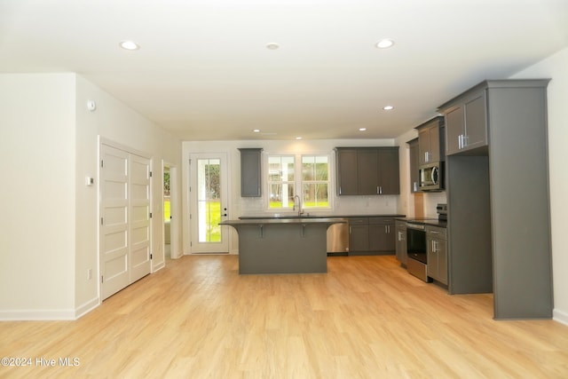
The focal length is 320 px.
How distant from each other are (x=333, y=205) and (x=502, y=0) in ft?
18.4

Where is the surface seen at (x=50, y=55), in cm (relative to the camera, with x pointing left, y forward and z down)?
(222, 308, -127)

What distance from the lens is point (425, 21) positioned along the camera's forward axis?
8.41ft

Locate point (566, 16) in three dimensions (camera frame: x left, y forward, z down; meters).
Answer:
(-2.19, 2.51, -1.34)

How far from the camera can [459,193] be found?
13.8 ft

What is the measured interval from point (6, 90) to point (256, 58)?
9.06 feet

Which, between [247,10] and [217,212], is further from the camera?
[217,212]

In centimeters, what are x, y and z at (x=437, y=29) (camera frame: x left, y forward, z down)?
(-127, 269, -133)

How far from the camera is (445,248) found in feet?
14.1

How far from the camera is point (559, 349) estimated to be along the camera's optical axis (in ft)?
8.79

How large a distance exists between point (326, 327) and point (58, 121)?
3578 millimetres

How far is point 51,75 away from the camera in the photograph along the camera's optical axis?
3543mm

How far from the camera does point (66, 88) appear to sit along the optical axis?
3.55 meters

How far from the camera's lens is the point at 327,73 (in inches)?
142

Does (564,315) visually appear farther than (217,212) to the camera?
No

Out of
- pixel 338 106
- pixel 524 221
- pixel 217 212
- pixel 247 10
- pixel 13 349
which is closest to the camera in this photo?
pixel 247 10

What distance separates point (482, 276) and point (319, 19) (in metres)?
3.80

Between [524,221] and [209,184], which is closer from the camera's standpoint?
[524,221]

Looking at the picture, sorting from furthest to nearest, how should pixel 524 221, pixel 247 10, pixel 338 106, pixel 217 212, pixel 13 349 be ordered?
pixel 217 212
pixel 338 106
pixel 524 221
pixel 13 349
pixel 247 10

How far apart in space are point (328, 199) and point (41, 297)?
5654 millimetres

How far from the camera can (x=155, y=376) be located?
234 centimetres

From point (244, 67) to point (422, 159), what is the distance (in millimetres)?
3421

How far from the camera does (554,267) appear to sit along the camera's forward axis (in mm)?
3303
